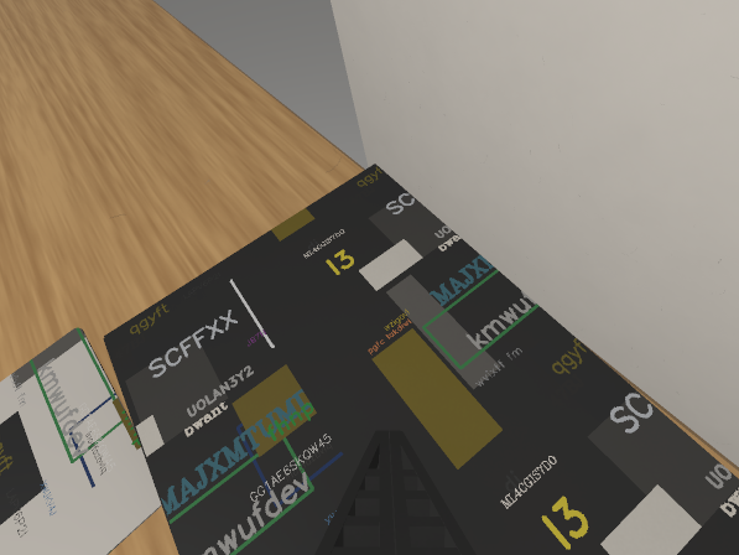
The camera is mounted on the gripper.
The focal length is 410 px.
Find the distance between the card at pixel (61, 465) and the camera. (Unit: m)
0.142 m
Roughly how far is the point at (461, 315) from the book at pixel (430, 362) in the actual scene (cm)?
1.9 cm
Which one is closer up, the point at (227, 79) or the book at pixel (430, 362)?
the book at pixel (430, 362)
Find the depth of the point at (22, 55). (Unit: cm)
31.7 cm
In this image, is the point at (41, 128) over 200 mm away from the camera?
yes
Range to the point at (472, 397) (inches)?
4.8 in
